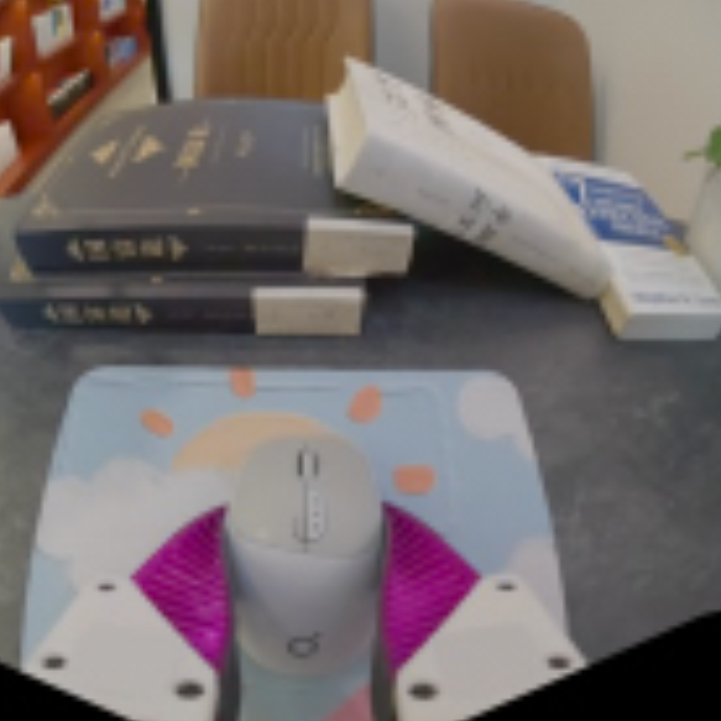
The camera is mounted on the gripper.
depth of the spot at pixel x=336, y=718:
5.7 in.
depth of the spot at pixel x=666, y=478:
9.1 in.
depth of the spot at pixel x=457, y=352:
10.7 in.
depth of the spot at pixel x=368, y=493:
5.4 in.
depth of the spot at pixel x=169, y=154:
10.2 in.
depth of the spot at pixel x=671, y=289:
11.6 in.
